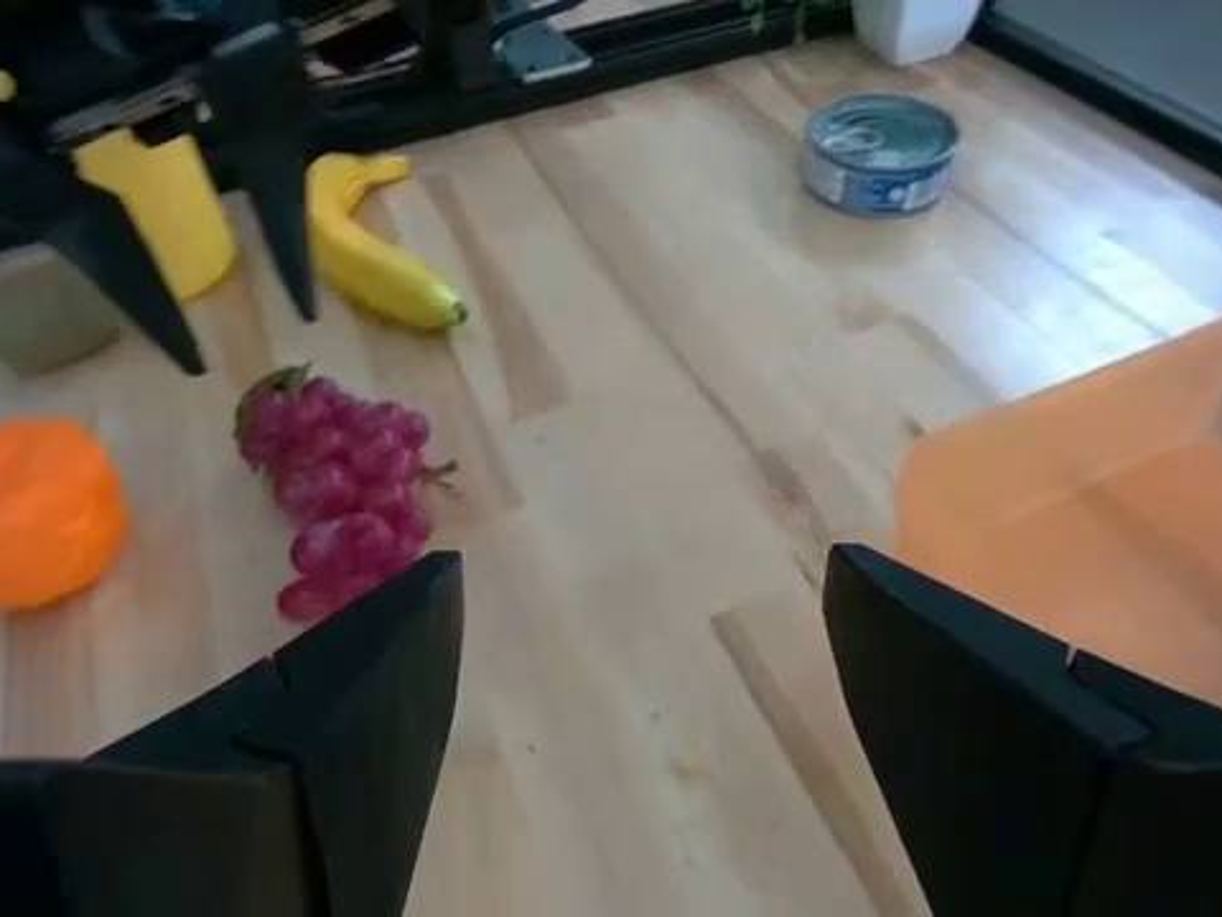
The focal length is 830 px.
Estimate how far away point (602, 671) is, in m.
0.301
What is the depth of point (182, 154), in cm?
43.0
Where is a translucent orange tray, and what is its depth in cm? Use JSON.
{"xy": [1157, 508], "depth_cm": 32.8}
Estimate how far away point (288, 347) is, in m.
0.434
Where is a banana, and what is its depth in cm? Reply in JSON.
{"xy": [375, 276], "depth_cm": 43.0}
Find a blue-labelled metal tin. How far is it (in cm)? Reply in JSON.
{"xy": [879, 138], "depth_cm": 47.3}
